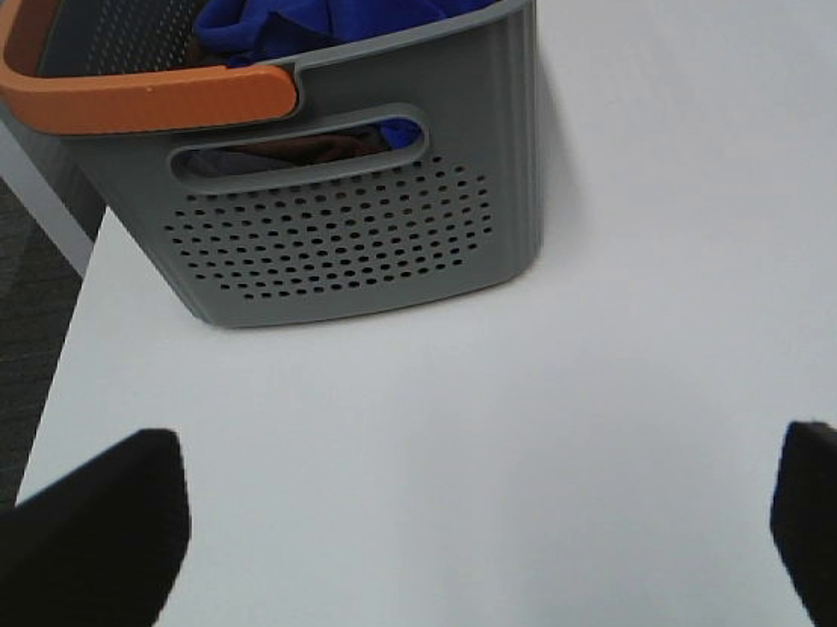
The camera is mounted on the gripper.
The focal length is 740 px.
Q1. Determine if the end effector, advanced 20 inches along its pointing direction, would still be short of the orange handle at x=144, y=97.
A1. No.

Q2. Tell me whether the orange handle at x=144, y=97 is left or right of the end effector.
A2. left

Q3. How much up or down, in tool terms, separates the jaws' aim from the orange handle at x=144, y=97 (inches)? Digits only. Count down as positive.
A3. -1.3

